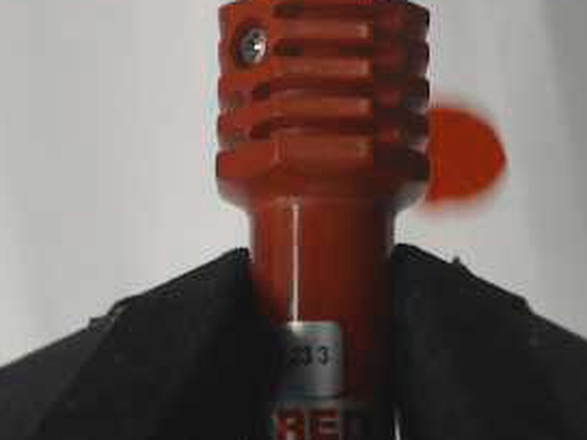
Operator: Tell me how far into the scene the soldering iron at pixel (322, 147) sits, measured from the camera. Give it in cm.
Robot: 14.8
Operator: If you stretched a string from pixel (298, 145) straight to pixel (458, 39), how long would it be? Give it in cm.
Robot: 7.7
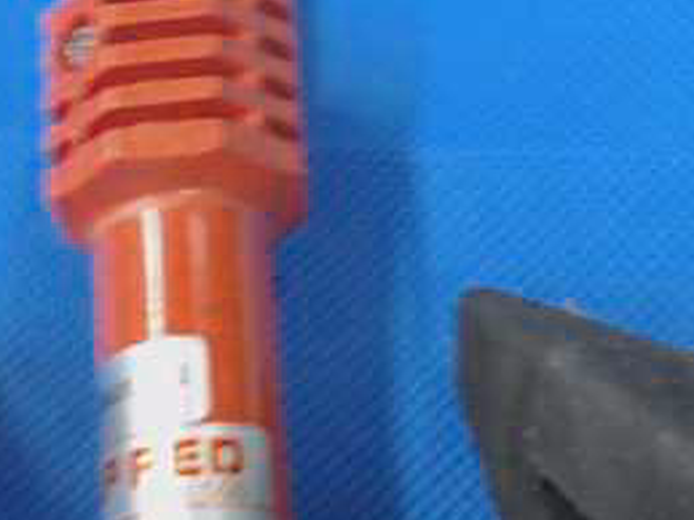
Operator: Tell me how far into the scene the iron at pixel (180, 416) sits, measured from the camera. Give it in cm.
Robot: 14.7
Operator: If you stretched a string from the iron at pixel (180, 416) straight to pixel (684, 38), how long would it be? Give it in cm.
Robot: 6.9
